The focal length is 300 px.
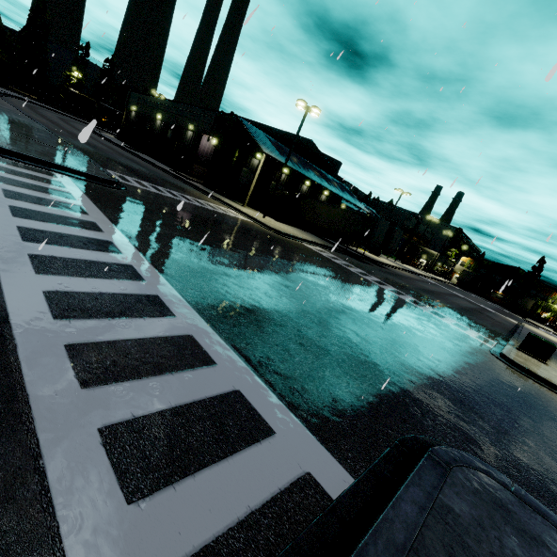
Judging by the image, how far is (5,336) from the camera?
3467 millimetres

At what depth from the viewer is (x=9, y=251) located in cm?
521

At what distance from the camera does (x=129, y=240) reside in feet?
27.1

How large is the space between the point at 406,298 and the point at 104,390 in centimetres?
1949

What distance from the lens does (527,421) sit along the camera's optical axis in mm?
7982

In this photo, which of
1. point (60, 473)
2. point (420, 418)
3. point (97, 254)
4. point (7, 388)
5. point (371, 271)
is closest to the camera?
point (60, 473)

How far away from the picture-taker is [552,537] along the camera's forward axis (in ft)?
12.4

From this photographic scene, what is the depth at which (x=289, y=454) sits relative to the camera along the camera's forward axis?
3595 mm

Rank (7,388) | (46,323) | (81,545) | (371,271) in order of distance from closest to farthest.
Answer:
1. (81,545)
2. (7,388)
3. (46,323)
4. (371,271)

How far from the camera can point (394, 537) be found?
9.22 ft

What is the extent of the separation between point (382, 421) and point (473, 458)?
139 centimetres

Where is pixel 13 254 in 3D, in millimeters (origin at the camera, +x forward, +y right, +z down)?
(5175, -4610, -412)

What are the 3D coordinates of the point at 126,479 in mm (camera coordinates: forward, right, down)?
(2579, -1334, 1764)

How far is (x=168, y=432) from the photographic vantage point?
319 cm

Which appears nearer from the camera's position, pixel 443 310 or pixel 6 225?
pixel 6 225

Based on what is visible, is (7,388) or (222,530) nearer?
(222,530)

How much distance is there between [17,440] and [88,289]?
3.08m

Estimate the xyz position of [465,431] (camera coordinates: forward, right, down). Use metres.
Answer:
(6.04, 3.75, 3.08)

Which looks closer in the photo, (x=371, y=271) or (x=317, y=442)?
(x=317, y=442)

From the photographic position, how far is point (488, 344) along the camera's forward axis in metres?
16.5

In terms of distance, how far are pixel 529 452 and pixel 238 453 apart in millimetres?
6731

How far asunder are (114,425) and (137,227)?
799 centimetres

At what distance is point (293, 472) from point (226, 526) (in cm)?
102
